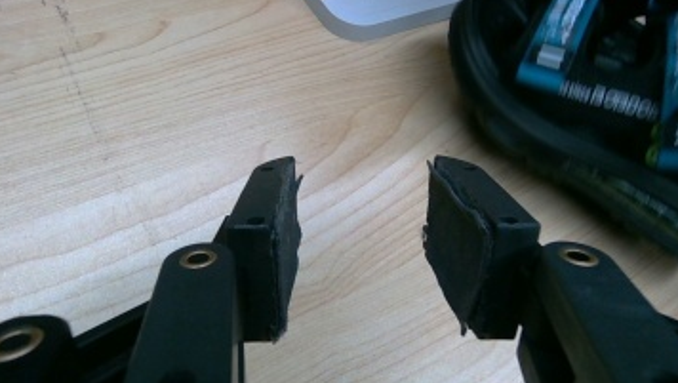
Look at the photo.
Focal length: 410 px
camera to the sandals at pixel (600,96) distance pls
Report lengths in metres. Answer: Roughly 0.187 metres
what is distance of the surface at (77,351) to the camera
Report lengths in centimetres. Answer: Roughly 6.1 centimetres
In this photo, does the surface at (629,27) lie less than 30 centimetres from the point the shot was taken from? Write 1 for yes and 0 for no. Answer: 1
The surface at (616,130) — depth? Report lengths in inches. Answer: Roughly 7.5 inches
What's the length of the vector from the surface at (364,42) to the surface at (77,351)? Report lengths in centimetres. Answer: Roughly 23.7 centimetres
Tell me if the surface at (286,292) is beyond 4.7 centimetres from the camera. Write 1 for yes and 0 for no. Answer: 1
